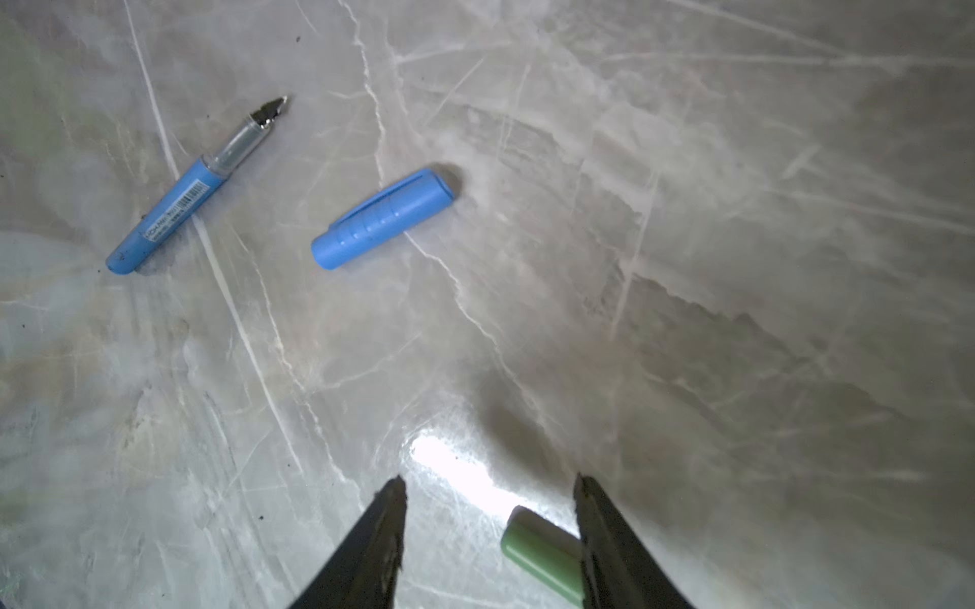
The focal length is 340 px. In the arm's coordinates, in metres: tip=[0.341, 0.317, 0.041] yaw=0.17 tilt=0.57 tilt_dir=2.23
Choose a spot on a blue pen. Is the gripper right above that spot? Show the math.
Blue pen: pixel (211, 170)
Going straight down, the gripper lands at: (506, 456)
Offset right in the picture ≈ -0.130 m
Offset up in the picture ≈ 0.107 m
Picture right, in the arm's axes = (cos(yaw), sin(yaw)) = (cos(0.17), sin(0.17)) = (0.986, 0.169)
Picture up, in the arm's axes = (-sin(yaw), cos(yaw)) = (-0.169, 0.986)
Move = offset right × picture right + offset up × picture up = -0.130 × (0.986, 0.169) + 0.107 × (-0.169, 0.986) = (-0.146, 0.084) m
Target = tip + move = (0.341, 0.317) + (-0.146, 0.084) = (0.195, 0.401) m
Distance to move = √((-0.146)² + 0.084²) = 0.168 m
Lined up (within 0.02 m)? 0.168 ≥ 0.02, so no
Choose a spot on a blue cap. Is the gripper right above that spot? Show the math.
Blue cap: pixel (404, 204)
Going straight down, the gripper lands at: (506, 456)
Offset right in the picture ≈ -0.034 m
Offset up in the picture ≈ 0.084 m
Picture right, in the arm's axes = (cos(yaw), sin(yaw)) = (cos(0.17), sin(0.17)) = (0.986, 0.169)
Picture up, in the arm's axes = (-sin(yaw), cos(yaw)) = (-0.169, 0.986)
Move = offset right × picture right + offset up × picture up = -0.034 × (0.986, 0.169) + 0.084 × (-0.169, 0.986) = (-0.048, 0.077) m
Target = tip + move = (0.341, 0.317) + (-0.048, 0.077) = (0.293, 0.394) m
Distance to move = √((-0.048)² + 0.077²) = 0.091 m
Lined up (within 0.02 m)? 0.091 ≥ 0.02, so no
